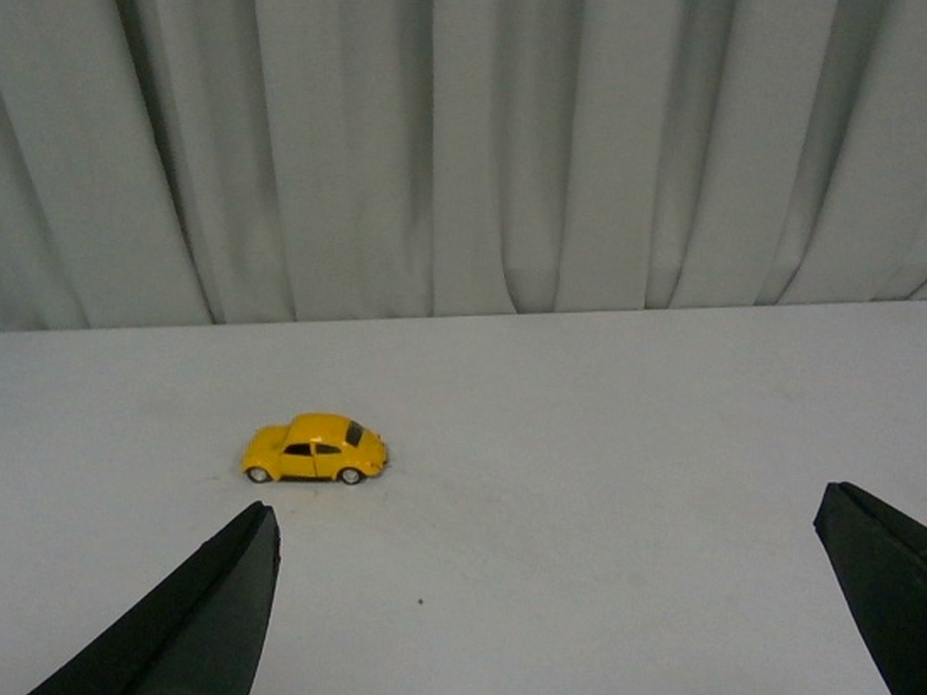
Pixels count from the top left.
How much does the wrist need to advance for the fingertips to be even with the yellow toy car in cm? Approximately 29.6 cm.
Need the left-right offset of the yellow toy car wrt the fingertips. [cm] Just about 10.7 cm to the left.
